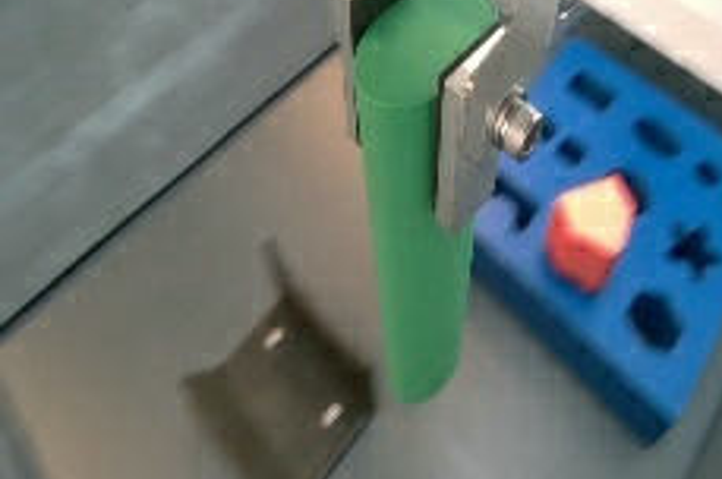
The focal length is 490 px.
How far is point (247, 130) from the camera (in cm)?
54.6
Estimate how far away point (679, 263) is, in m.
0.44
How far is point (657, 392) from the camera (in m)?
0.37
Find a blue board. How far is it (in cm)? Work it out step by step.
Position in the image: (710, 222)
Edge pixels: (546, 340), (695, 117)
Size in pixels = sqrt((695 - 546)**2 + (340 - 117)**2) = 268 px
True size ~ 23.0 cm
Depth = focal length * true size / size in pixels = 490 * 23.0 / 268 = 42.1 cm
